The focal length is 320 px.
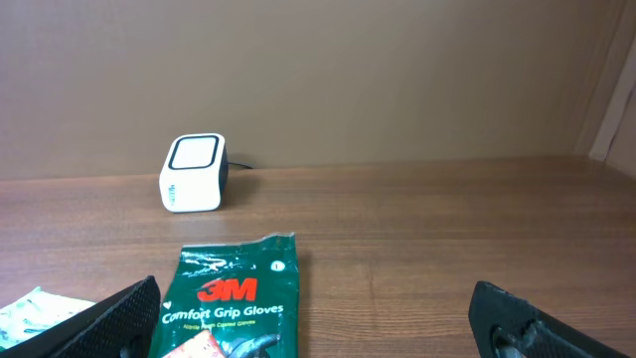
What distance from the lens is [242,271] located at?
1.128 feet

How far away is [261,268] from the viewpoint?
346mm

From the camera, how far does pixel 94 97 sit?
573 mm

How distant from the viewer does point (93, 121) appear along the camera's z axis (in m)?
0.592

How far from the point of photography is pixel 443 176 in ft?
1.873

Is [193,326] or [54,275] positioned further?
[54,275]

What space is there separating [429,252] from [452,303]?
0.079 meters

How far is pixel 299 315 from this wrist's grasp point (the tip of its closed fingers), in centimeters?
24.0

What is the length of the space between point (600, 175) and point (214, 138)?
66.1cm

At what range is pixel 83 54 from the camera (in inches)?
21.26

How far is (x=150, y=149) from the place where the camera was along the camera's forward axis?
61.7 cm

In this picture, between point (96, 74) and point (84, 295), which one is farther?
point (96, 74)

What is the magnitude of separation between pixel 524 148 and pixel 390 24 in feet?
1.176

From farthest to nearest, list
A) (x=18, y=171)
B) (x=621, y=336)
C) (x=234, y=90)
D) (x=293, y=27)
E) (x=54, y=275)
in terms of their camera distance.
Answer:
1. (x=18, y=171)
2. (x=234, y=90)
3. (x=293, y=27)
4. (x=54, y=275)
5. (x=621, y=336)

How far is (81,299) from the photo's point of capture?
1.122 feet

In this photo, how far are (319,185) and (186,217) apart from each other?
0.220 meters

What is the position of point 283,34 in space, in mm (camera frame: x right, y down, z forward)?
(-52, -237, 532)

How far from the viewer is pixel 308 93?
575 millimetres

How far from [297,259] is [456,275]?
17.5 centimetres

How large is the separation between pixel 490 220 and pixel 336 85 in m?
0.327

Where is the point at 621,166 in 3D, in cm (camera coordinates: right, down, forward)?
(54.4, -2.0, 56.7)

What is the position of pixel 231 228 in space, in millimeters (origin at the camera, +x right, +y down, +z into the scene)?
(-118, 71, 453)

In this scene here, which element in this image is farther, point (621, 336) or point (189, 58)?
point (189, 58)

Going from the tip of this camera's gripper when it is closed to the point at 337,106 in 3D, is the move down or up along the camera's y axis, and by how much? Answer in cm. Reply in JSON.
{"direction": "up", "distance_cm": 16.3}

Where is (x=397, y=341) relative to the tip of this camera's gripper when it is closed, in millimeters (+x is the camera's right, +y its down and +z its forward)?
(73, 110, 188)

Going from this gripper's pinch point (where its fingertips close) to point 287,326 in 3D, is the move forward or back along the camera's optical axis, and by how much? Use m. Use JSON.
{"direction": "forward", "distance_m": 0.186}

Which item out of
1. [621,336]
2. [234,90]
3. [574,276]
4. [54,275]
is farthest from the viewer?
[234,90]
